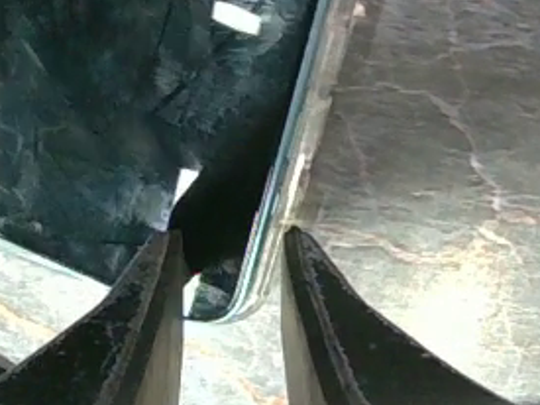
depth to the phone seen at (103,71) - 13.7 cm
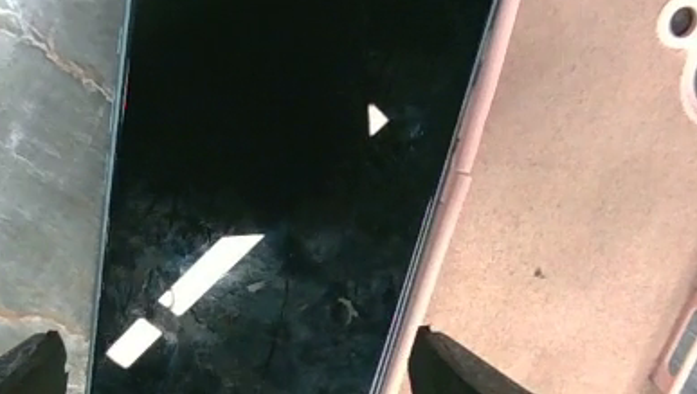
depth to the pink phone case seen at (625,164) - 19.1 cm
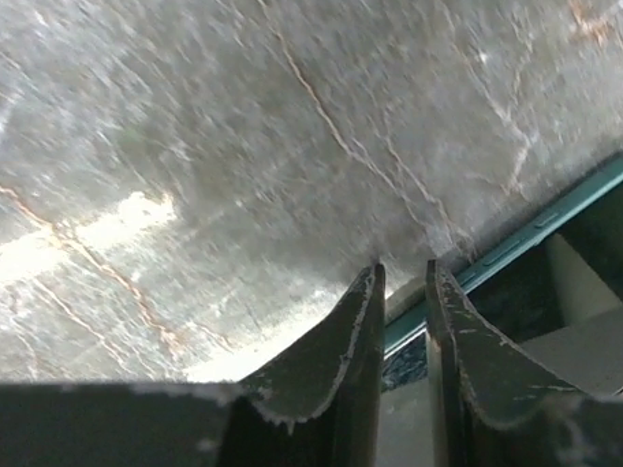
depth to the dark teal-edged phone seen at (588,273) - 15.8 cm
